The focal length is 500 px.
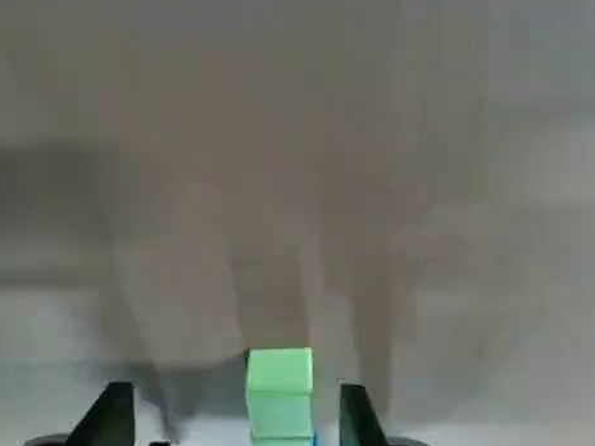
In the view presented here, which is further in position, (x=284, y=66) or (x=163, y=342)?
(x=163, y=342)

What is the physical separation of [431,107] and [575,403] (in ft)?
0.378

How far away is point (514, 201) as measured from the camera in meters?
0.135

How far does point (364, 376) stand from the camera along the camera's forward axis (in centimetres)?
16.2

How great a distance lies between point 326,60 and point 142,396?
125mm

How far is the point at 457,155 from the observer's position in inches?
5.08

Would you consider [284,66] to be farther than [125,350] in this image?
No

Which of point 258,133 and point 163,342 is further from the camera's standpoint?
point 163,342

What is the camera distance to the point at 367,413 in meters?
0.124

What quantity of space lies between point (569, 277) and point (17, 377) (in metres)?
0.180

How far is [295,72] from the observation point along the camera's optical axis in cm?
11.9

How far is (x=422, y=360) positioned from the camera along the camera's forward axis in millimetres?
160

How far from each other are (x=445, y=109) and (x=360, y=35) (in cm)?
2.7

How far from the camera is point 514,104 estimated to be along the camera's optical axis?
124 mm

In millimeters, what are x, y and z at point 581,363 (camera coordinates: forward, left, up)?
(160, -89, -44)

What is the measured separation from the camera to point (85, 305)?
15.0cm

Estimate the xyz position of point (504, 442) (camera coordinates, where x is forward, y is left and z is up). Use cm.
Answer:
(17.7, -7.3, -7.8)

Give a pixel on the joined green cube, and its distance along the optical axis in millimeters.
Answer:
(278, 395), 141 millimeters
